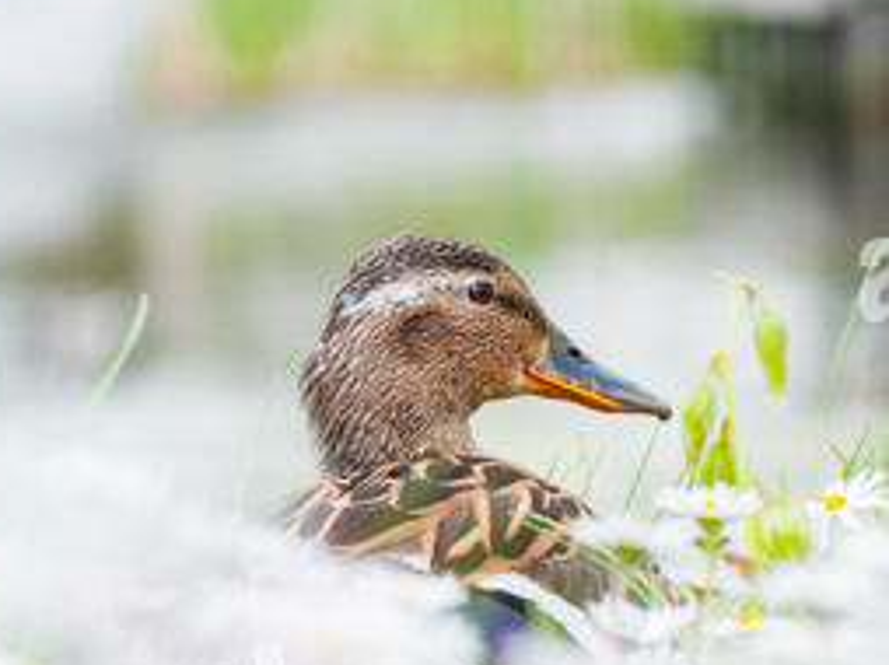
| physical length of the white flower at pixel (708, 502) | 0.03 m. |
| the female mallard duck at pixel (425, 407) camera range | 1.48 m. |
